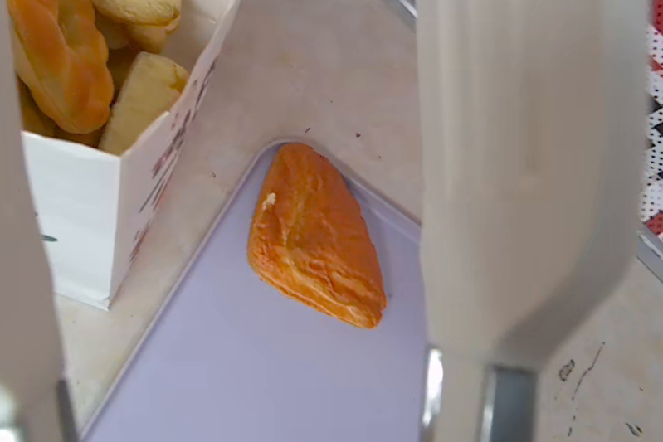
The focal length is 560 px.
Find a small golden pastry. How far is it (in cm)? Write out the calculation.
Position in the image: (312, 252)
Opposite edges: (297, 299), (349, 192)
Apparent size = √((349 − 297)² + (299 − 192)²) = 119 px
Actual size ≈ 8.4 cm
Distance = focal length × actual size ÷ apparent size = 560 × 8.4 ÷ 119 = 39.5 cm
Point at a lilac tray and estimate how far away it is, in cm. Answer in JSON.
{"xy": [256, 425], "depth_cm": 39.3}
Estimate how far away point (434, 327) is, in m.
0.073
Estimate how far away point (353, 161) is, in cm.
48.7
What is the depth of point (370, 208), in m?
0.473
